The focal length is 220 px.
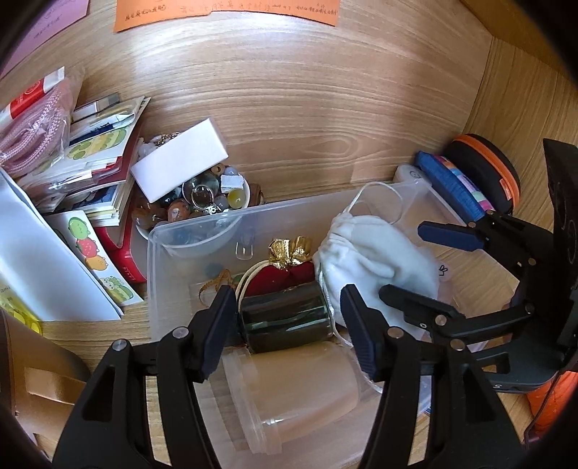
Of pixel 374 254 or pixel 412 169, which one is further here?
pixel 412 169

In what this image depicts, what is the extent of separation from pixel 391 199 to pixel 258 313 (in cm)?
16.5

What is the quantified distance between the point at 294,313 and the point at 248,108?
7.53 inches

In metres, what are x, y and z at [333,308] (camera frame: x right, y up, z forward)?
(0.030, -0.049, 0.139)

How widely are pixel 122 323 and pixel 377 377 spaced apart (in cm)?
20.3

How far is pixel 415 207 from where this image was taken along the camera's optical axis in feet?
0.730

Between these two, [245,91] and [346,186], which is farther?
[346,186]

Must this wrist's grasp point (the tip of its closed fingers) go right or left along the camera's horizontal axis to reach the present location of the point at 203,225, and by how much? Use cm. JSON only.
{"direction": "left", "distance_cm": 5.8}

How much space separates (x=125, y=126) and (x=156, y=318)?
120mm

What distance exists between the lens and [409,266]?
0.126 meters

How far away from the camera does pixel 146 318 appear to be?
156 mm

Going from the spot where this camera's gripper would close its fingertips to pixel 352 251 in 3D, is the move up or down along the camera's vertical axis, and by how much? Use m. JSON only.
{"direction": "up", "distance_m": 0.024}

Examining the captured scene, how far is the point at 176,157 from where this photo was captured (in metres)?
0.137

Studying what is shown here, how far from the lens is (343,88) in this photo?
206mm

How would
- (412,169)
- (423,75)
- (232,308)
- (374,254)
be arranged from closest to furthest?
(232,308)
(374,254)
(423,75)
(412,169)

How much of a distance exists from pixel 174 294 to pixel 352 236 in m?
0.128

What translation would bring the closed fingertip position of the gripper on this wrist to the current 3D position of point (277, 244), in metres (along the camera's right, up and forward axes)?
(-0.008, 0.027, 0.029)

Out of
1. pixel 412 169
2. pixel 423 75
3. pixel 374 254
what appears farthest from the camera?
pixel 412 169

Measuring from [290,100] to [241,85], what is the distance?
2.18 inches

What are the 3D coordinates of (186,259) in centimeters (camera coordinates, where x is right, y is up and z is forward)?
(-8.2, -2.1, 16.4)

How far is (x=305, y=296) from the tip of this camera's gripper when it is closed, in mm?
13

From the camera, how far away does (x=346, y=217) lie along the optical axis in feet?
0.498

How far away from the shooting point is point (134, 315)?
15.5 cm

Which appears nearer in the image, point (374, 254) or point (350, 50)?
point (374, 254)

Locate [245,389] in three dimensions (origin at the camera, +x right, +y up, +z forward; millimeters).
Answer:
(-20, -71, 82)

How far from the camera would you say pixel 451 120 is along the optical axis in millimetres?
277

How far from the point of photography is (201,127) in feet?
0.432
